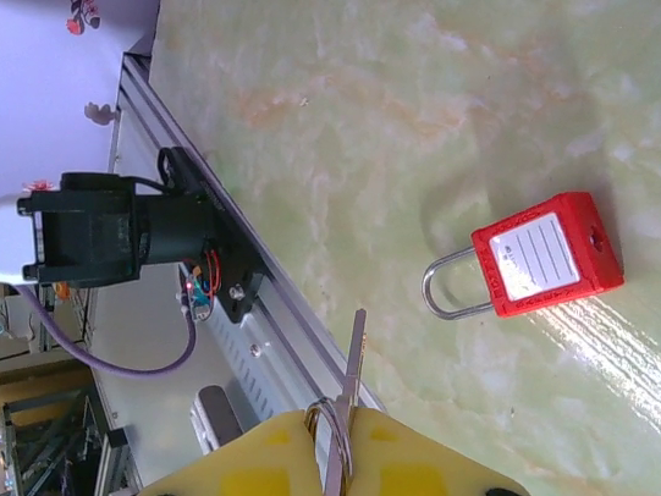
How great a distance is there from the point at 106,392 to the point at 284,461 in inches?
34.02

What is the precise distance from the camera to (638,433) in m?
0.179

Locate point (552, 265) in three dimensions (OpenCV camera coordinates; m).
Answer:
(0.084, 0.007, 0.180)

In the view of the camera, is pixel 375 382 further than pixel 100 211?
No

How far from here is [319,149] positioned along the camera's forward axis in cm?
31.5

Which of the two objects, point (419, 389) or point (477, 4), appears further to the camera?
point (419, 389)

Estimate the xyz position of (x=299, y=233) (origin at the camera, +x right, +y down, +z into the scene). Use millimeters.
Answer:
(-22, -10, 339)

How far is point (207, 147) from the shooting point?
445 mm

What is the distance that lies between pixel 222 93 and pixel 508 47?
0.890 ft

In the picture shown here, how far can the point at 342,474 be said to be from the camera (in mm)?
70

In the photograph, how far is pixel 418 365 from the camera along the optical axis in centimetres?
26.2

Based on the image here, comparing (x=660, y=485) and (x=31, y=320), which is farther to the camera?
(x=31, y=320)

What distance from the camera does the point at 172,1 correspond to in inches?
19.04

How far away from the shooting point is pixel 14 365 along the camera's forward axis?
3071 mm

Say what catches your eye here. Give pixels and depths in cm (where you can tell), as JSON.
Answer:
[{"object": "key", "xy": [352, 363]}, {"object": "red padlock", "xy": [545, 258], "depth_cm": 18.2}, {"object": "green table", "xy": [417, 105], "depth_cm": 25.0}]

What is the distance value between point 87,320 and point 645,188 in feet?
3.075

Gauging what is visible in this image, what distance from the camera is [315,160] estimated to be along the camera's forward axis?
0.319 meters

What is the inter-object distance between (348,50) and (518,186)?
0.459ft
